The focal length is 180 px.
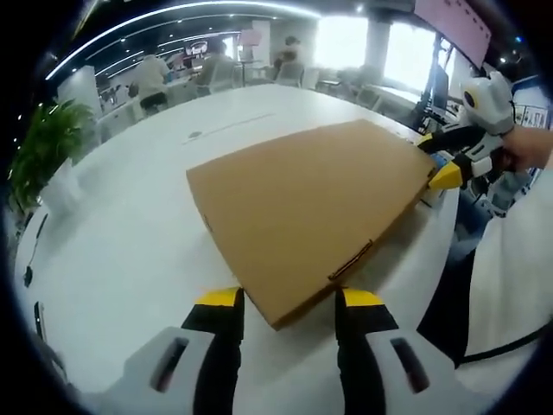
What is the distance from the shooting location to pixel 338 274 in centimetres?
9.6

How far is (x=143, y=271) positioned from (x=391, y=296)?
0.306 meters

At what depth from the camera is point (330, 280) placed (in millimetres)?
94

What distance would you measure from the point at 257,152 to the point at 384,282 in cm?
20.3

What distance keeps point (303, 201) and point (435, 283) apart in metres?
0.220

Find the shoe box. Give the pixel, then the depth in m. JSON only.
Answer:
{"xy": [311, 212], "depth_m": 0.127}

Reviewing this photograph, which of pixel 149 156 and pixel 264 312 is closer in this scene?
pixel 264 312

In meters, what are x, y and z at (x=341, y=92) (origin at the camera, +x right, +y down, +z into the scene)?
(0.988, -2.104, 2.672)

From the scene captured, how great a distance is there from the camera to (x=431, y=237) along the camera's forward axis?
0.223 m

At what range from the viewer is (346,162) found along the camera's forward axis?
0.171 meters

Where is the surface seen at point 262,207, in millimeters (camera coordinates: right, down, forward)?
(-17, -2, 128)

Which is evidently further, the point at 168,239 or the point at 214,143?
the point at 214,143

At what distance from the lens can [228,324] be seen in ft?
0.227

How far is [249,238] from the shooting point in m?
0.112

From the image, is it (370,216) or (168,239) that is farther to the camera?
(168,239)

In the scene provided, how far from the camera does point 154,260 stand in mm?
186

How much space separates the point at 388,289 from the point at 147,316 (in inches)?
11.06

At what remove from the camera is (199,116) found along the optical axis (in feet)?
1.773

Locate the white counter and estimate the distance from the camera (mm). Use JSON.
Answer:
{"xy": [130, 225], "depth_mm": 218}
